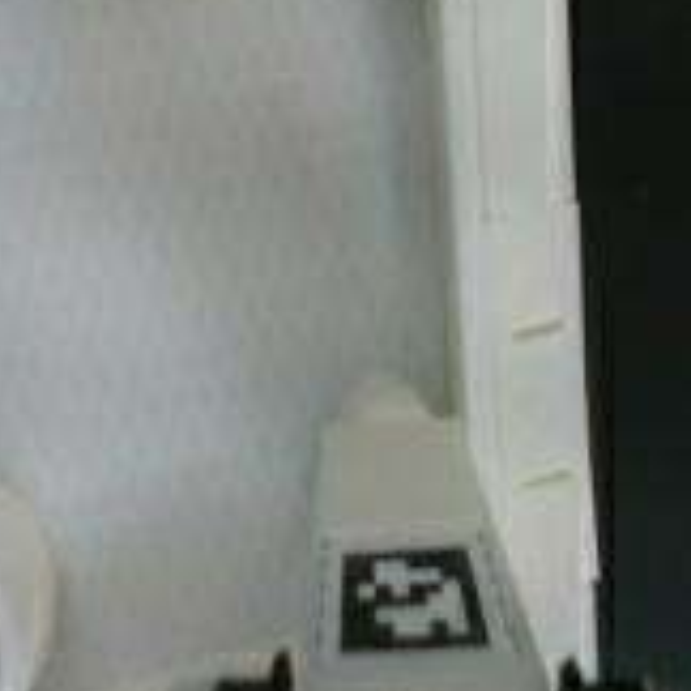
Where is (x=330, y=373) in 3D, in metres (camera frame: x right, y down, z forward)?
(-0.004, 0.004, 0.176)

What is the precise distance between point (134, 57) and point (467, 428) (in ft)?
0.311

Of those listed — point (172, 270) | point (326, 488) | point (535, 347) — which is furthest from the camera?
point (172, 270)

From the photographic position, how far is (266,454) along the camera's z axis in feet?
0.582

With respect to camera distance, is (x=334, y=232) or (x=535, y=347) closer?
(x=535, y=347)

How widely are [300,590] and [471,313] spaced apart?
6.5 centimetres

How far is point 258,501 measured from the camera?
178 millimetres

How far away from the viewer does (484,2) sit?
0.145 metres

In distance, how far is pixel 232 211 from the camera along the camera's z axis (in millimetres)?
172

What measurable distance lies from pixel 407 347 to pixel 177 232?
0.199 feet

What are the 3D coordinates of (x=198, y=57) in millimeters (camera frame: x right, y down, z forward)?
(-36, -40, 169)

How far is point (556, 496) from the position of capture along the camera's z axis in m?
0.154

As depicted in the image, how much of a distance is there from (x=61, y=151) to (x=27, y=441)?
0.042 meters

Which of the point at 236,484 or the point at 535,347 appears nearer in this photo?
the point at 535,347

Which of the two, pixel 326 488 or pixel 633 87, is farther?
pixel 633 87

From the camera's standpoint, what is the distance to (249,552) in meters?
0.179

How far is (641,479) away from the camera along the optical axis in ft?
0.598

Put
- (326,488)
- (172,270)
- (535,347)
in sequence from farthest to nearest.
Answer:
1. (172,270)
2. (535,347)
3. (326,488)

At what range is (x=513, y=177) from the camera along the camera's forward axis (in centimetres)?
14.8

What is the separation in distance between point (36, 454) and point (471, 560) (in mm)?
127

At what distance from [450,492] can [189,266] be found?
0.091 meters

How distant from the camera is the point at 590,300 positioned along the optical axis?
178mm

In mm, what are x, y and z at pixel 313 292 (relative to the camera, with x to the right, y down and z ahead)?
(-8, -8, 174)
